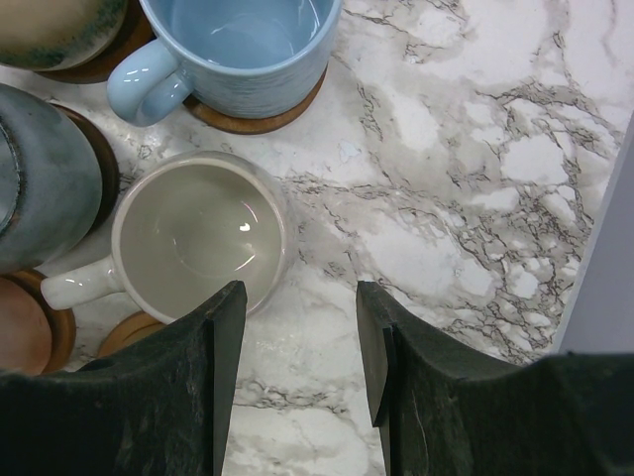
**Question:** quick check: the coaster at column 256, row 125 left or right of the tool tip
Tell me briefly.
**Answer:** Should be left.

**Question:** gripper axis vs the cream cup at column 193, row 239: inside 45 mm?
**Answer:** no

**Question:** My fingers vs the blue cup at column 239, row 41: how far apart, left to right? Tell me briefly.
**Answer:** 42 mm left, approximately.

